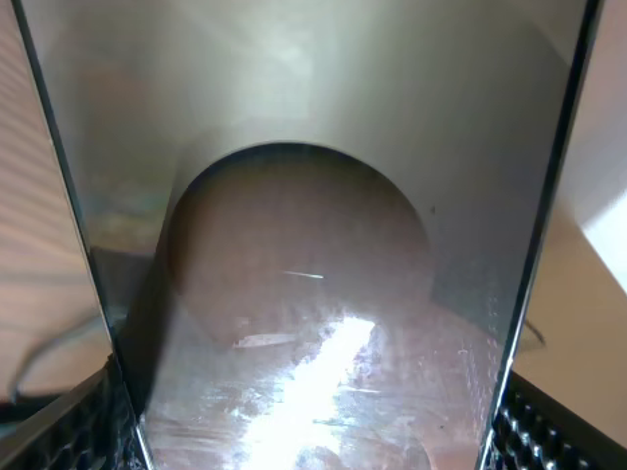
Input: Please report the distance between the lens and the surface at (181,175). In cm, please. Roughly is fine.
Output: Approximately 7 centimeters.
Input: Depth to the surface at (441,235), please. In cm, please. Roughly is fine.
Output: 7 centimeters, roughly.
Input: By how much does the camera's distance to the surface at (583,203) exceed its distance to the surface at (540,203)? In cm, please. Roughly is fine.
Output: The surface at (583,203) sits 61 centimeters further back.
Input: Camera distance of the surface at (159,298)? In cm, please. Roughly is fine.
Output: It's roughly 8 centimeters from the lens.
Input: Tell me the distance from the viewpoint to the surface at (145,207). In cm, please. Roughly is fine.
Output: Its depth is about 7 centimeters.
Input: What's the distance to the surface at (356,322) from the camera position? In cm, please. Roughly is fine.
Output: It's 8 centimeters away.
